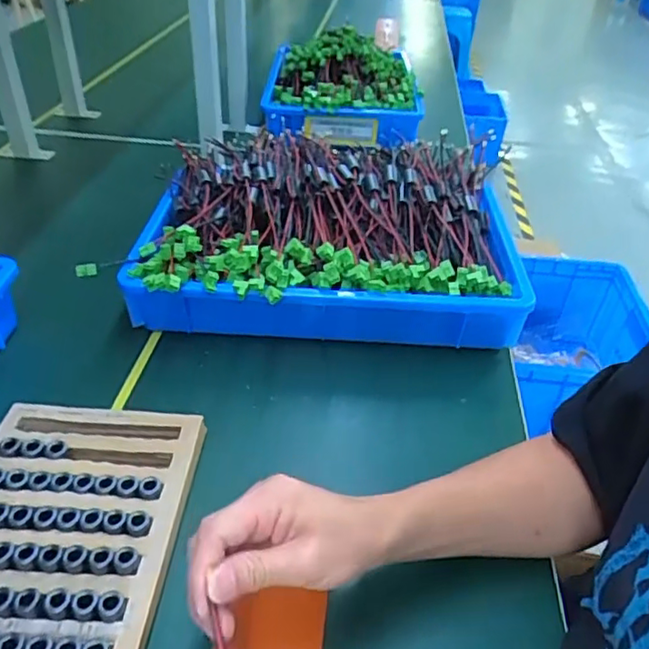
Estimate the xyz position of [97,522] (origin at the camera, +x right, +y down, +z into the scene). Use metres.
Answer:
(-0.169, 0.147, 0.446)

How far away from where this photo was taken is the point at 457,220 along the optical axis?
72.9 centimetres

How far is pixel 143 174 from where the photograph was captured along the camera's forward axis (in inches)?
30.20

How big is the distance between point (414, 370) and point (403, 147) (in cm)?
32.2

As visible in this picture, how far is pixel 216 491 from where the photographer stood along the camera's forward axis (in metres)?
0.54

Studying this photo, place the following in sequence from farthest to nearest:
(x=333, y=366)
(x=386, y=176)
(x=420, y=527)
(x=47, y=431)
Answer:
(x=386, y=176), (x=333, y=366), (x=47, y=431), (x=420, y=527)

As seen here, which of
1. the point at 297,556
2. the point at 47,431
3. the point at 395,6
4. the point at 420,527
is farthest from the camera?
the point at 395,6

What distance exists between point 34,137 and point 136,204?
0.28 m

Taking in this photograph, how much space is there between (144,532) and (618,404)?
1.128 feet

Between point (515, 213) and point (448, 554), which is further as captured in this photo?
point (515, 213)

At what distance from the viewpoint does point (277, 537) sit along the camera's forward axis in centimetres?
36.3

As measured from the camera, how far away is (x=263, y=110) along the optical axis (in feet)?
3.25

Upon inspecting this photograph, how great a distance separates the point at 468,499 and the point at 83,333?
1.674 feet

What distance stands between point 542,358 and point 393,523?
101.6cm

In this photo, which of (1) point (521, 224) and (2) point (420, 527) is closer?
(2) point (420, 527)

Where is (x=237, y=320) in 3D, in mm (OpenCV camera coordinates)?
(-91, -4, 629)

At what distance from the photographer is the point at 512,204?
88.03 inches

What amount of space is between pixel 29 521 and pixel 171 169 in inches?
18.42

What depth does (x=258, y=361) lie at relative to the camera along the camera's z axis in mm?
625

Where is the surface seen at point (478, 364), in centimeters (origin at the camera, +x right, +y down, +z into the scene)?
(16.5, 4.2, 64.2)

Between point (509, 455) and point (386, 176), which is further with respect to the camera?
point (386, 176)

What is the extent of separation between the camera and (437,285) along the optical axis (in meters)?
0.62

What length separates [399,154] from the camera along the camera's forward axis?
0.78 metres
